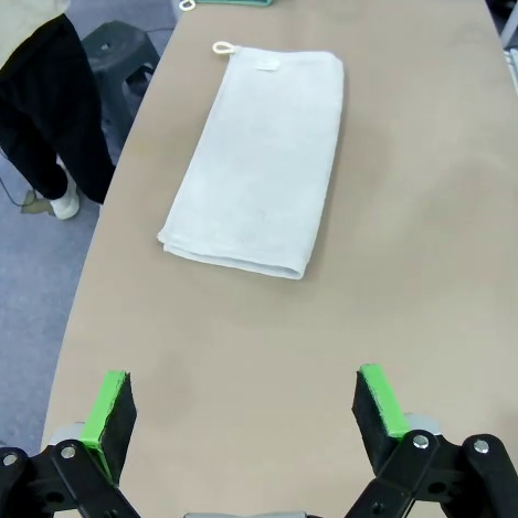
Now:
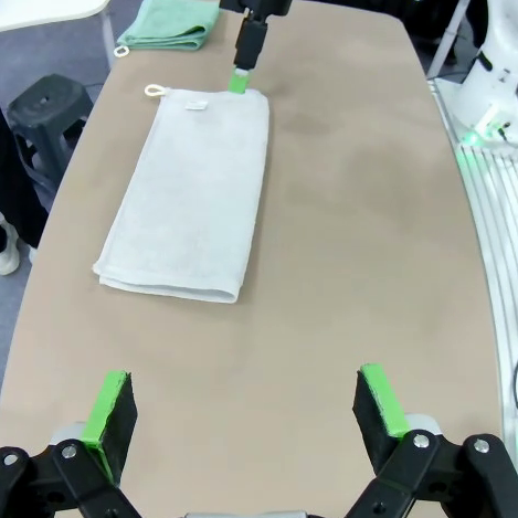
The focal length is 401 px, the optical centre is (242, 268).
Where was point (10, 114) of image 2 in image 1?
hidden
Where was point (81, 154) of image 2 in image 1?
[147, 110]
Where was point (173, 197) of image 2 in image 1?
[242, 163]
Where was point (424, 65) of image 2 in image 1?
[499, 31]
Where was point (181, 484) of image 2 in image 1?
[232, 457]
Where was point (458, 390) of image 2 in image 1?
[509, 388]
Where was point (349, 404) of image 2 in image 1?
[403, 392]
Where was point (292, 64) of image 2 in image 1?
[367, 26]
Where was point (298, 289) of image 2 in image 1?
[365, 270]
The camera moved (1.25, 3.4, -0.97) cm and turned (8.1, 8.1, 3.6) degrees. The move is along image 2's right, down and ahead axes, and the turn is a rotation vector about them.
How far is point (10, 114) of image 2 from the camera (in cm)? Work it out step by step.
Match in image 1: hidden, so can't triangulate
Depth ~ 124.2 cm
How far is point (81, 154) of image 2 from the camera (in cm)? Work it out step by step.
Match in image 1: (147, 110)
Lens distortion: too large to triangulate
Depth ~ 54.8 cm
